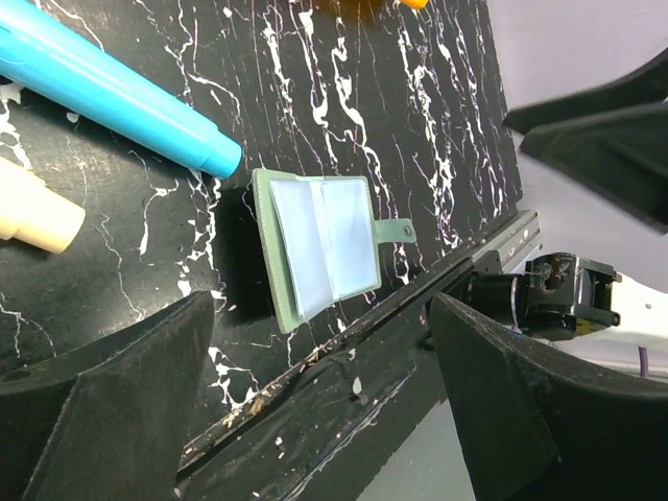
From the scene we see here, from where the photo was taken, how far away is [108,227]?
22.0 centimetres

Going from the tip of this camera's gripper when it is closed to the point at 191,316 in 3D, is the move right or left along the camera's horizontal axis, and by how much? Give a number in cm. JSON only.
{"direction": "left", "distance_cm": 4.0}

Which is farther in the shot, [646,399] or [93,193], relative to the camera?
[93,193]

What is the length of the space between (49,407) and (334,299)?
269 millimetres

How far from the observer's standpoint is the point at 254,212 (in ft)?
0.950

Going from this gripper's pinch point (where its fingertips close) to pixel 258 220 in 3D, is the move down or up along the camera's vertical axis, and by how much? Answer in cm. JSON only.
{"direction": "up", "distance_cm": 3.9}

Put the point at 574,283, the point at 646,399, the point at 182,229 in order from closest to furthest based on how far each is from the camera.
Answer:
the point at 646,399, the point at 182,229, the point at 574,283

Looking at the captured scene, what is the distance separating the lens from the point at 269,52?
308 millimetres

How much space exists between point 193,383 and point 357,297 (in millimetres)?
246

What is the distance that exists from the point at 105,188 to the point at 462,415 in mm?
207

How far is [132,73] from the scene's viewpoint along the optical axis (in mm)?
206

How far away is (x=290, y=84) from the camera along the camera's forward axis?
322 millimetres

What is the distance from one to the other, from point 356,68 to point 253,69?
0.409 ft

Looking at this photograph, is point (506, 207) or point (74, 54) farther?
point (506, 207)

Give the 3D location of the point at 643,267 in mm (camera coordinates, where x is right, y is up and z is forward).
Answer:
(491, -21, 624)

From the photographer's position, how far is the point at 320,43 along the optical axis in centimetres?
34.9

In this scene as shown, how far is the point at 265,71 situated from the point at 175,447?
26.9 centimetres

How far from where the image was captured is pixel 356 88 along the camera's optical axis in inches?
14.96

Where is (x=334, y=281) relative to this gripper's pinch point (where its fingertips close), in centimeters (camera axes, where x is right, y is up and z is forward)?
(0.8, -0.4, 17.8)

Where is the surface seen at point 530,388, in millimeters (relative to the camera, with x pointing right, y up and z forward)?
(40, -26, 79)

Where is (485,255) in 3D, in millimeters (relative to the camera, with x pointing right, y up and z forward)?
(218, -2, 556)

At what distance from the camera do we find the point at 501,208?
2.003 feet

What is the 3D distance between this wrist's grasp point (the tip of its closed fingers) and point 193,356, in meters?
0.047

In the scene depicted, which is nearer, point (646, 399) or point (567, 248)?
point (646, 399)

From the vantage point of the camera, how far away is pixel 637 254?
625 mm

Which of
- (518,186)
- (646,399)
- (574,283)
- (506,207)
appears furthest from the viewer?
(518,186)

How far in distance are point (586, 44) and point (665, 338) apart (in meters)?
0.419
